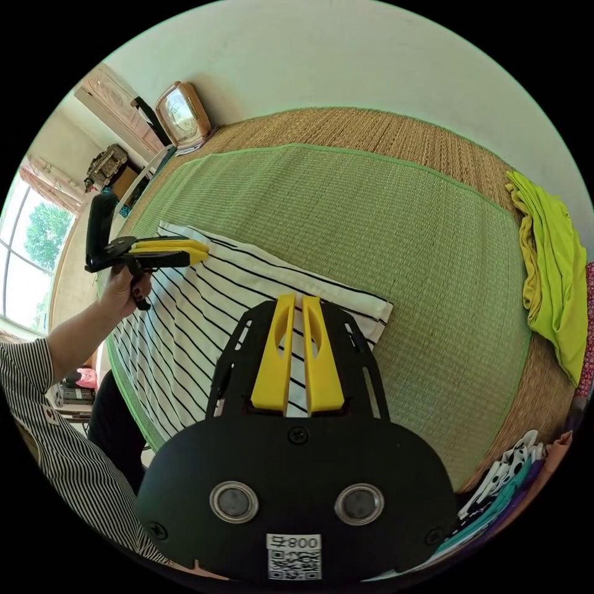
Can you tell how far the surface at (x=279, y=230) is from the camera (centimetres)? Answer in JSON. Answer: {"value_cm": 24.1}
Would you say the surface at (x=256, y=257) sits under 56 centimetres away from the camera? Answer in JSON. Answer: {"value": true}
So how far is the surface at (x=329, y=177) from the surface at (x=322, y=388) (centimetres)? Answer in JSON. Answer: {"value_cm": 30.5}
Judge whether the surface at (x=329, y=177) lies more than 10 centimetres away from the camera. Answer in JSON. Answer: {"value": true}
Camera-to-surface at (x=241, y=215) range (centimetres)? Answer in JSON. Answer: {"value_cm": 27.2}
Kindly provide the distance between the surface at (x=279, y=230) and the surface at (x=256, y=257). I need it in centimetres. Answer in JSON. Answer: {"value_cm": 5.4}
